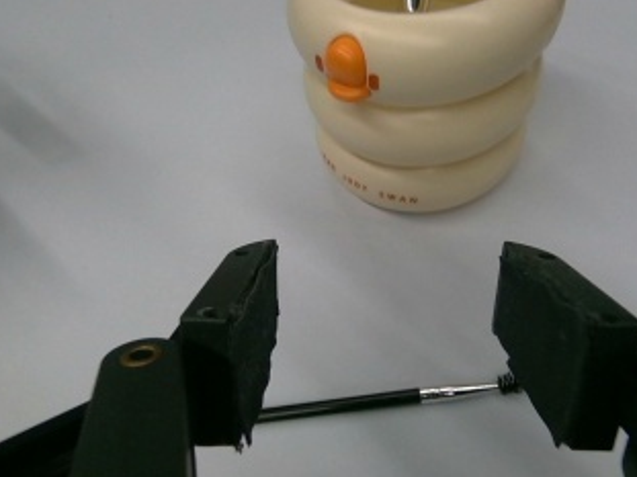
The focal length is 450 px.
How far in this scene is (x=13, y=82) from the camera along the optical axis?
0.34 meters

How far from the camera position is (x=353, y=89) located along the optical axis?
15.2 cm

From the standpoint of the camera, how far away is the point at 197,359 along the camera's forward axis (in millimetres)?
71

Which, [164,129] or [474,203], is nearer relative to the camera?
[474,203]

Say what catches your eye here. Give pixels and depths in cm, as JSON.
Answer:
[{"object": "orange duck bill", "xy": [351, 68], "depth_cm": 14.6}]

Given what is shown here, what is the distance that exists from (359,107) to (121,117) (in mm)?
194

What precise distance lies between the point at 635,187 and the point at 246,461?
208 mm

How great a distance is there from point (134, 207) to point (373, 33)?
0.17 m

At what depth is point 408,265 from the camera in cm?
20.0

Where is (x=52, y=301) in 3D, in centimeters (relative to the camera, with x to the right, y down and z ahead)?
(-13.2, 3.2, 22.8)

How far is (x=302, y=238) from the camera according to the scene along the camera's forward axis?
219 mm

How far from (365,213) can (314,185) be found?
3.4 centimetres

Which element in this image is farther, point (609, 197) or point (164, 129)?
point (164, 129)

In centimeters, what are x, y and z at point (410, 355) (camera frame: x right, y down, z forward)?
(3.8, 4.7, 17.8)

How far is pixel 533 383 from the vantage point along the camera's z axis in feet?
0.27

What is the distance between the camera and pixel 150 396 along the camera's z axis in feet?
0.20

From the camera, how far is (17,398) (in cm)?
20.4

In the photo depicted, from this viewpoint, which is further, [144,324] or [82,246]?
[82,246]
